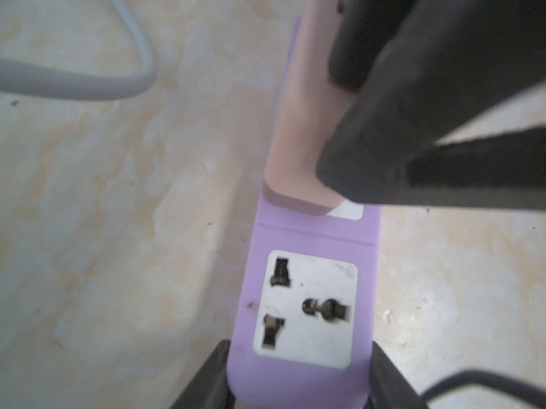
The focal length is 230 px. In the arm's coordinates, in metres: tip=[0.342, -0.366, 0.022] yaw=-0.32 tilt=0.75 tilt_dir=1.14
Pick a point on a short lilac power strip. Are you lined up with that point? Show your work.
Short lilac power strip: at (299, 358)
Spot straight below the gripper: (286, 338)
Gap right in the image: about 0.001 m
Gap up in the image: about 0.001 m
Image right, in the arm's axes = (cos(yaw), sin(yaw)) = (cos(-0.32), sin(-0.32)) = (0.949, -0.315)
Image up, in the arm's axes = (-sin(yaw), cos(yaw)) = (0.315, 0.949)
Move = gap right * image right + gap up * image up = 0.001 * (0.949, -0.315) + 0.001 * (0.315, 0.949) = (0.001, 0.001) m
New position = tip + move = (0.342, -0.366) + (0.001, 0.001) = (0.343, -0.365) m
Length of the move = sqrt(0.001^2 + 0.001^2) = 0.001 m
Lined up (within 0.02 m)? 0.001 < 0.02, so yes
